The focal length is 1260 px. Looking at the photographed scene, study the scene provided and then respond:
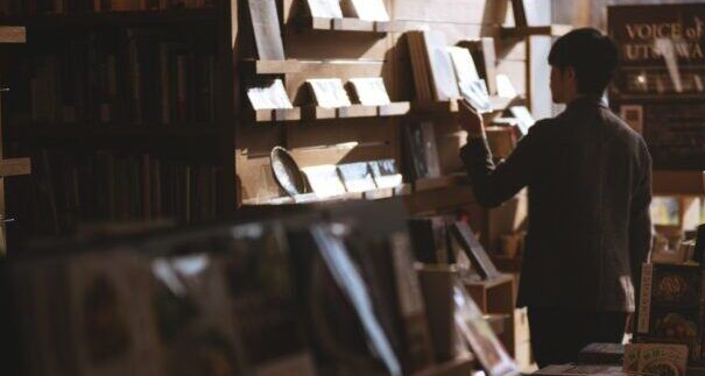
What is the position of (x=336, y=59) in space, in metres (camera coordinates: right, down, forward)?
(-0.07, -0.52, 5.13)

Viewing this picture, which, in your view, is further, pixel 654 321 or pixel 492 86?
pixel 492 86

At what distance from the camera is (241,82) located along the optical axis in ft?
15.0

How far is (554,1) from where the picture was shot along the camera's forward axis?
24.7ft

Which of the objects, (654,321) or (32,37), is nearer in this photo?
(654,321)

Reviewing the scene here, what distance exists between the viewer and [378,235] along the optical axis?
1.95 metres

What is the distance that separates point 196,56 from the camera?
4.87 metres

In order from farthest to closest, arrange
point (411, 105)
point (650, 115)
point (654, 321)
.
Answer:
point (650, 115) → point (411, 105) → point (654, 321)

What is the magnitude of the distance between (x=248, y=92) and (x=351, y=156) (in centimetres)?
80

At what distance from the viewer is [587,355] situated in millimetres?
3659

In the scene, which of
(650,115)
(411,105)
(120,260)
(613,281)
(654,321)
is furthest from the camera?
(650,115)

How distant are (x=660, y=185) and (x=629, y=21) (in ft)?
2.91

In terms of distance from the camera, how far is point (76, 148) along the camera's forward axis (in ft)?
18.0

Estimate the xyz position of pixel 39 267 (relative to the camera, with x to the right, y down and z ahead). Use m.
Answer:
(-0.37, 0.09, 1.48)

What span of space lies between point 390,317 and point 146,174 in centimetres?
324

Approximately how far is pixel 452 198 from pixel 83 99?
6.31 feet

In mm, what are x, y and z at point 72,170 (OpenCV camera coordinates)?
(-1167, -73, 5263)

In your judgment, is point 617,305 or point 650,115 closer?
point 617,305

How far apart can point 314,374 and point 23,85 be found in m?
4.04

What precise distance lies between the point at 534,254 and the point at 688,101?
2475 mm

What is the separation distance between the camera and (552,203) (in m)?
4.36

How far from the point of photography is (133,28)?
16.8 ft

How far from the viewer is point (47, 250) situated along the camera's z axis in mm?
1510
